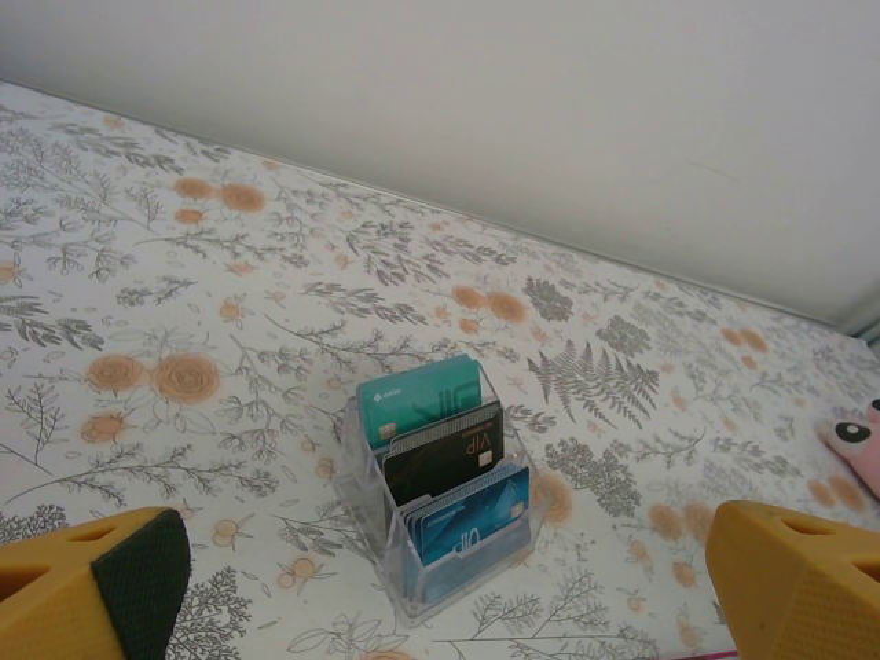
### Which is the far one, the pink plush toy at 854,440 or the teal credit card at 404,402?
The pink plush toy

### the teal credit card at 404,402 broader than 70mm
No

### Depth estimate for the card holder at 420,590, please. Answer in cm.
29cm

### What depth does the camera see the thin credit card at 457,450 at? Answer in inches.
13in

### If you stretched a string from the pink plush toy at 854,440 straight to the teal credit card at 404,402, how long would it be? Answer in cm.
51cm

